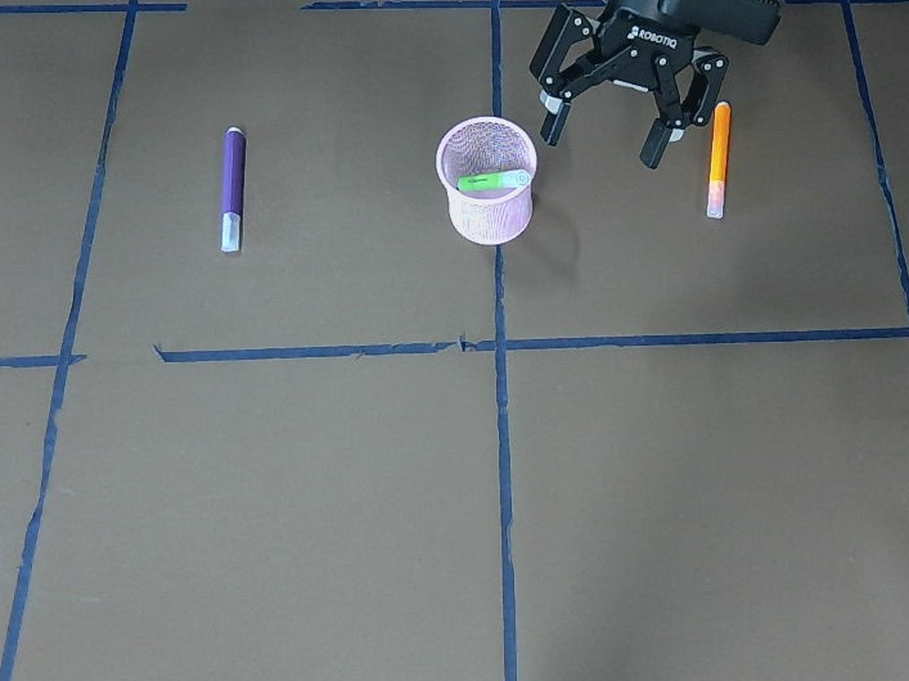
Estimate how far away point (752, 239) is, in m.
0.889
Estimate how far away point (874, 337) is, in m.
0.851
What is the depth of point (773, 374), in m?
0.839
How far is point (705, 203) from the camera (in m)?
0.910
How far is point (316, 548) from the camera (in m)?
0.754
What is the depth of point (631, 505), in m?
0.779
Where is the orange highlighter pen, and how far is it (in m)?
(723, 118), 0.938 m
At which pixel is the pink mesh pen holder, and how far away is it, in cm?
(485, 162), 89.6 cm
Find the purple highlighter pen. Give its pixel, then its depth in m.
(234, 139), 0.902 m
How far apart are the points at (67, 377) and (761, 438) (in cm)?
63.4
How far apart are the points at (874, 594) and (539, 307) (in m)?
0.384
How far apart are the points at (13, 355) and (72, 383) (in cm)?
6.3
